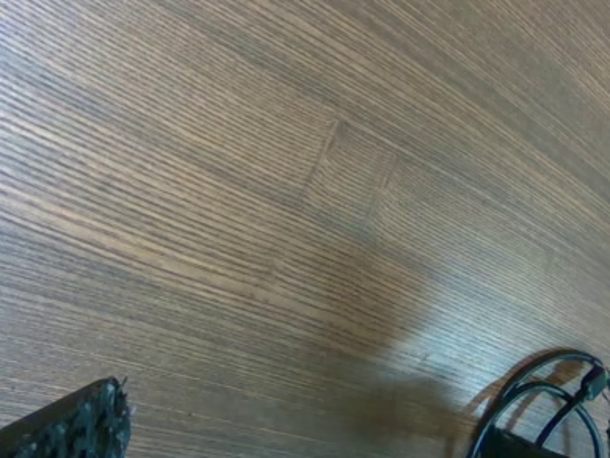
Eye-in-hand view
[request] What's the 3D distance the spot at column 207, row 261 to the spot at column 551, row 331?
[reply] 8.8 inches
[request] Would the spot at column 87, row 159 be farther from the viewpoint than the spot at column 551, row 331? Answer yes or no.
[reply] no
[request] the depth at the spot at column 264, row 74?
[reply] 9.1 inches
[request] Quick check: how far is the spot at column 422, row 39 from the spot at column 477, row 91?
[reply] 1.7 inches
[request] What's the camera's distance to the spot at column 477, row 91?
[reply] 10.8 inches
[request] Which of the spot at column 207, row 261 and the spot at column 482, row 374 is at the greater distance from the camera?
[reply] the spot at column 482, row 374
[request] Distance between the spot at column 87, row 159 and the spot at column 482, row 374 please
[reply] 9.2 inches
